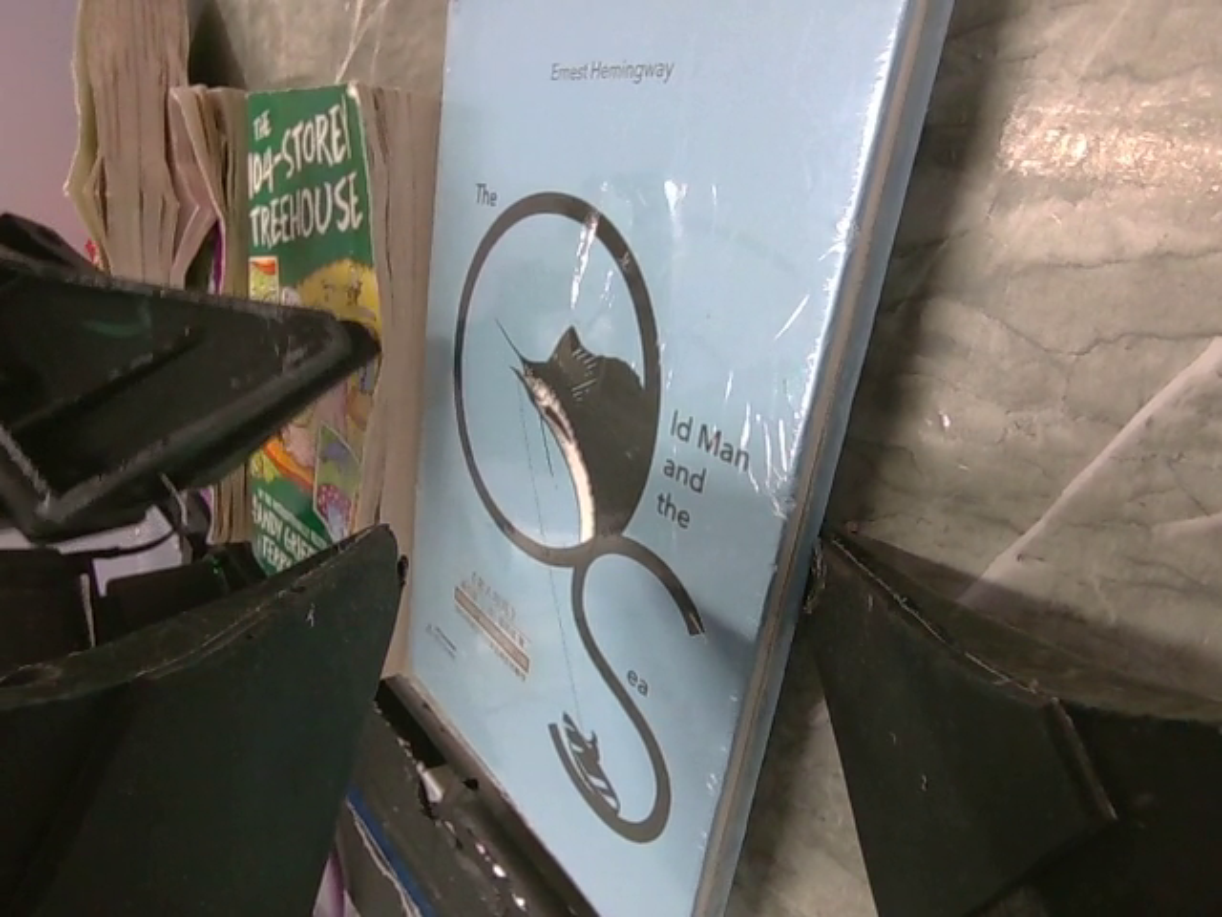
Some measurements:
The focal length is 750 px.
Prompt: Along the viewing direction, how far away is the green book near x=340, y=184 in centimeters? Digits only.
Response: 22.3

